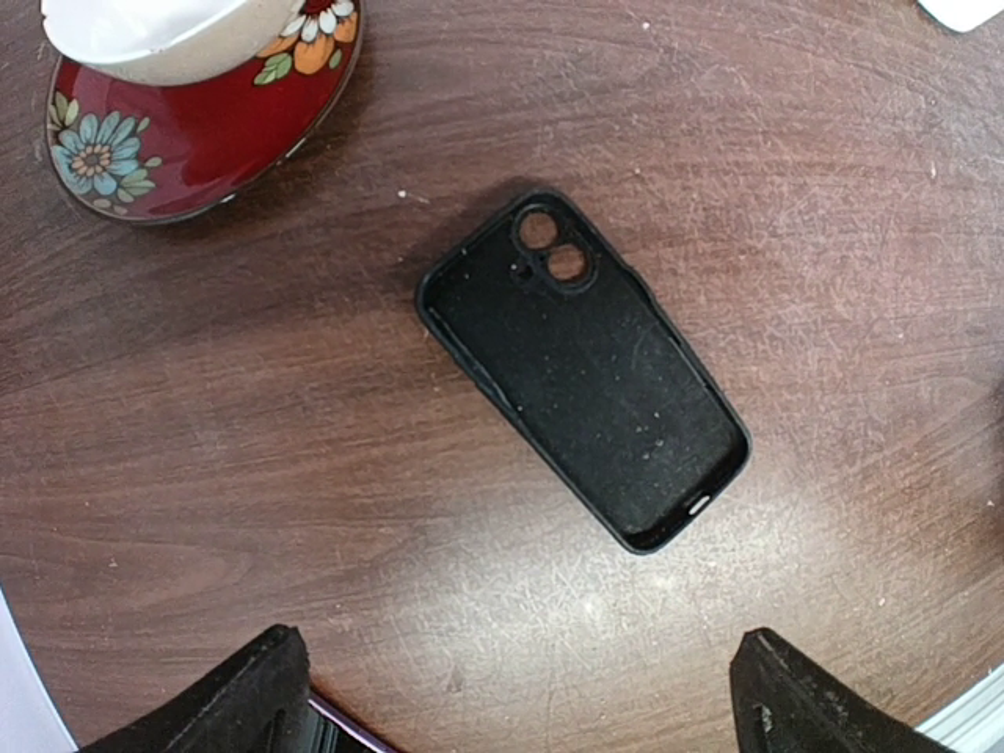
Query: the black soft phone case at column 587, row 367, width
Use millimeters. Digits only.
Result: 78
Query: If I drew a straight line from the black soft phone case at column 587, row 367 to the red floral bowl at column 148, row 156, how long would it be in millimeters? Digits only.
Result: 212
